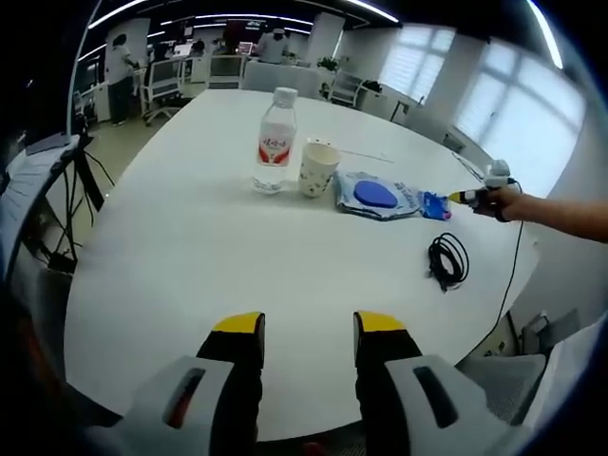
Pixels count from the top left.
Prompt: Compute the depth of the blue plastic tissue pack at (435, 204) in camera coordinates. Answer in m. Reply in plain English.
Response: The scene depth at the blue plastic tissue pack at (435, 204) is 0.457 m.

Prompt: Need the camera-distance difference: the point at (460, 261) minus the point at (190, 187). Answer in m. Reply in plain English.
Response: Along the optical axis, the point at (460, 261) is offset behind the point at (190, 187) by 0.061 m.

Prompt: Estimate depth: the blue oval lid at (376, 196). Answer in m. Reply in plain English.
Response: The blue oval lid at (376, 196) is at a depth of 0.404 m.

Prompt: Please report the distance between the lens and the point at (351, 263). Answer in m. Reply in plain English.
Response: The scene depth at the point at (351, 263) is 0.288 m.

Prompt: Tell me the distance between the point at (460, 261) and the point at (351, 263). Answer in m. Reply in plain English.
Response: Going straight from the point at (460, 261) to the point at (351, 263) covers 0.298 m.

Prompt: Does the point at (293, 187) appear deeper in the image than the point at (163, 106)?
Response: no

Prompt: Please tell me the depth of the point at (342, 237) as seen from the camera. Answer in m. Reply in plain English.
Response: The scene depth at the point at (342, 237) is 0.318 m.

